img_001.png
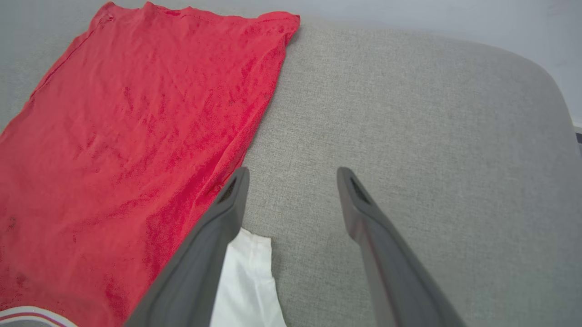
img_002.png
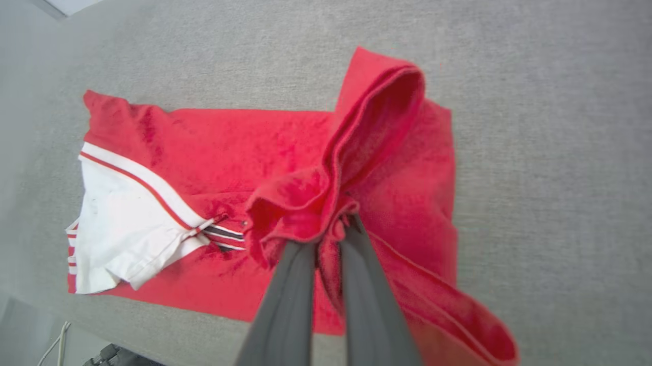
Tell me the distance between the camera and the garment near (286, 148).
Approximately 7.8 inches
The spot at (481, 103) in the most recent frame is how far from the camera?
Approximately 6.7 inches
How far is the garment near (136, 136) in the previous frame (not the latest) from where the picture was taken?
Approximately 9.8 inches
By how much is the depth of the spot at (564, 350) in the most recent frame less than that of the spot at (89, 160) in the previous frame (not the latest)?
4.5 inches
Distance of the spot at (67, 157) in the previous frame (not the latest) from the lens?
Approximately 9.6 inches
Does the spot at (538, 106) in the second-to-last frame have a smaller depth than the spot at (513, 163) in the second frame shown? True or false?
False
